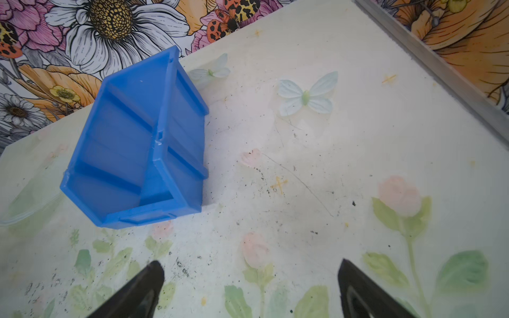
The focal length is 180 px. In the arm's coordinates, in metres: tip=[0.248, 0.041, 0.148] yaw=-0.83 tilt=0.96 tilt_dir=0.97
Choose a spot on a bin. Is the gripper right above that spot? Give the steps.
Bin: pixel (182, 132)
Spot straight below the gripper: (284, 263)
Offset right in the image ~ -0.126 m
Offset up in the image ~ 0.164 m
Image right, in the arm's axes = (cos(yaw), sin(yaw)) = (cos(-0.83), sin(-0.83)) = (0.675, -0.738)
Image up, in the arm's axes = (-sin(yaw), cos(yaw)) = (0.738, 0.675)
Move = offset right * image right + offset up * image up = -0.126 * (0.675, -0.738) + 0.164 * (0.738, 0.675) = (0.036, 0.204) m
Target = tip + move = (0.248, 0.041) + (0.036, 0.204) = (0.284, 0.245) m
Length of the move = sqrt(0.036**2 + 0.204**2) = 0.207 m
Lined up (within 0.02 m)? 0.207 >= 0.02, so no
